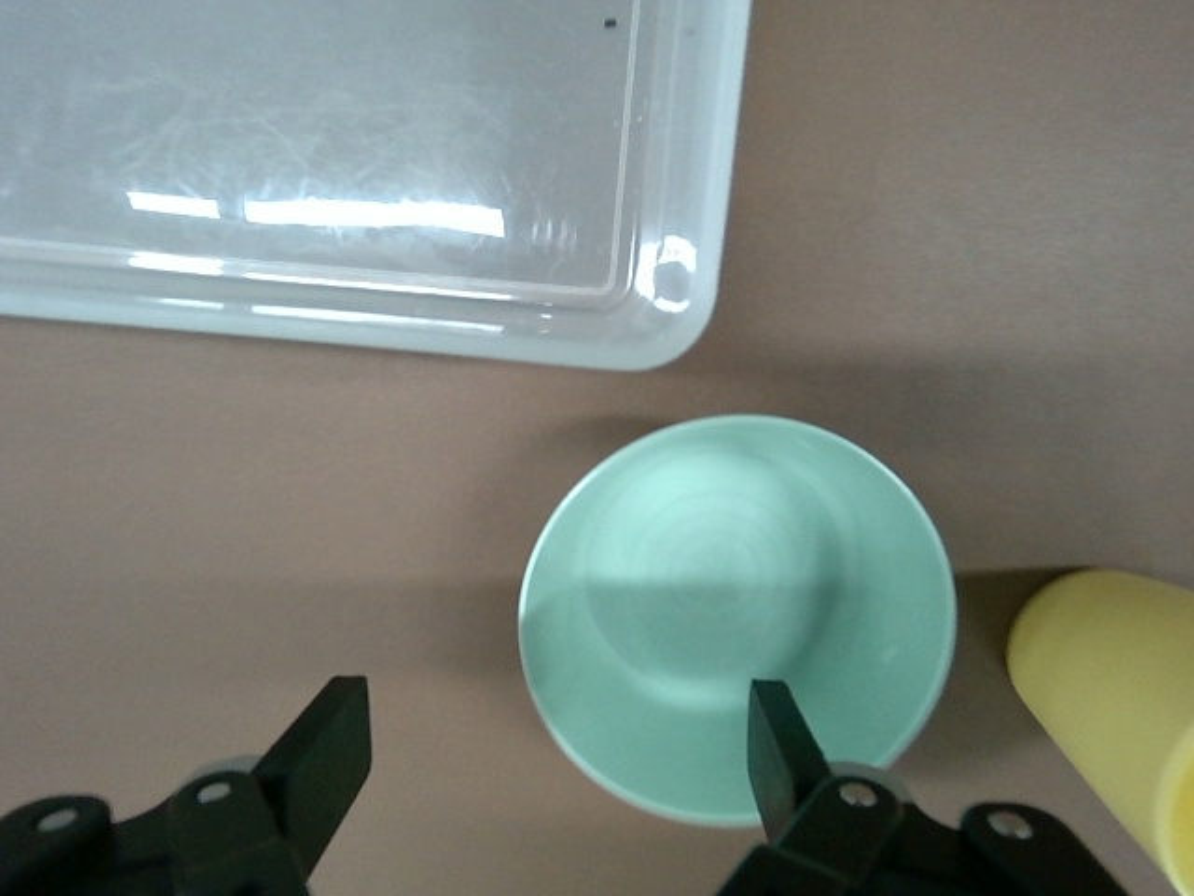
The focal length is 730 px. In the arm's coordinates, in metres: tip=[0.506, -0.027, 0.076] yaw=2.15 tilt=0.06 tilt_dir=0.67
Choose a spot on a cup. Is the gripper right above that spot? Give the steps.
Cup: pixel (1101, 644)
Spot straight below the gripper: (568, 629)
Gap right in the image: about 0.153 m
Gap up in the image: about 0.000 m
Image right, in the arm's axes = (cos(yaw), sin(yaw)) = (cos(2.15), sin(2.15)) = (-0.547, 0.837)
Image up, in the arm's axes = (-sin(yaw), cos(yaw)) = (-0.837, -0.547)
Move = gap right * image right + gap up * image up = 0.153 * (-0.547, 0.837) + 0.000 * (-0.837, -0.547) = (-0.084, 0.128) m
Target = tip + move = (0.506, -0.027) + (-0.084, 0.128) = (0.422, 0.101) m
Distance to move = sqrt((-0.084)^2 + 0.128^2) = 0.153 m
Lined up (within 0.02 m)? 0.153 >= 0.02, so no
